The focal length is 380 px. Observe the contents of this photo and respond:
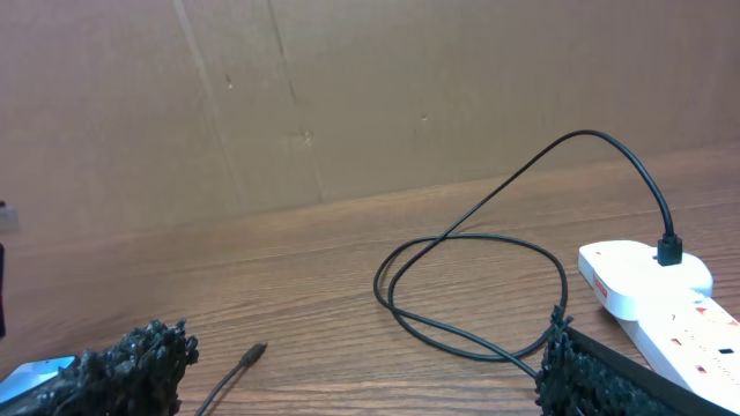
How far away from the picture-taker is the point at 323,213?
622mm

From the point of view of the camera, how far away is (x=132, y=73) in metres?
0.61

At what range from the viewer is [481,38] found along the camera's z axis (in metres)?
0.53

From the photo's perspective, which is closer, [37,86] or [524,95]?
[524,95]

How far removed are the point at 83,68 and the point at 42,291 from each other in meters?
0.36

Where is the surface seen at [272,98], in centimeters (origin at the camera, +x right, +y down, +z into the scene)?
(-15.1, -17.2, 59.9)

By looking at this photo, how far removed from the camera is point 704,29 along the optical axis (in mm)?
499

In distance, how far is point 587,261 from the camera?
1.116 feet

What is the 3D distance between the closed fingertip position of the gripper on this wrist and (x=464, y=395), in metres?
0.23

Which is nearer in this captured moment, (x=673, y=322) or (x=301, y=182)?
(x=673, y=322)

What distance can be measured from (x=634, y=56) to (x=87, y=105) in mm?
863

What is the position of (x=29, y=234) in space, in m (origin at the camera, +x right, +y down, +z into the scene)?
(-0.693, 0.057, 0.763)

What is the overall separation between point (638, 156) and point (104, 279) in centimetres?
84.5

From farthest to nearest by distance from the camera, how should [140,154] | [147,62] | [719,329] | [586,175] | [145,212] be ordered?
[145,212]
[140,154]
[147,62]
[586,175]
[719,329]

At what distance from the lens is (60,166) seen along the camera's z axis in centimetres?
69.2

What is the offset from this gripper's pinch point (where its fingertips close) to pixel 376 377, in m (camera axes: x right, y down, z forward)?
(0.008, 0.107, 0.216)

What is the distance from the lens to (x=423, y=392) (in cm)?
28.8

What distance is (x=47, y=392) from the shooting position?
5.9 cm

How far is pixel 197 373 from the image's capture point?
1.167ft

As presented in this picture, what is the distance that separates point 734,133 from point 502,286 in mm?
485

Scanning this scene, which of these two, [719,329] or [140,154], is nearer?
[719,329]

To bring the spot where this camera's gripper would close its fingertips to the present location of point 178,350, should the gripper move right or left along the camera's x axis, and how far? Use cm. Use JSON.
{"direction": "left", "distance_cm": 4.6}

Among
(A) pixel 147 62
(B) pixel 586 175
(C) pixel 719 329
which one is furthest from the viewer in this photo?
(A) pixel 147 62

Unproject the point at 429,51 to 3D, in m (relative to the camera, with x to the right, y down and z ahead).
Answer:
(0.092, -0.226, 0.546)

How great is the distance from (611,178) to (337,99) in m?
0.42

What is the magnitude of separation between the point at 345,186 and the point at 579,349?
577 mm

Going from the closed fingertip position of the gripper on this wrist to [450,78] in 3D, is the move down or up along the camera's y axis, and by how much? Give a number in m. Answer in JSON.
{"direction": "up", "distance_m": 0.226}
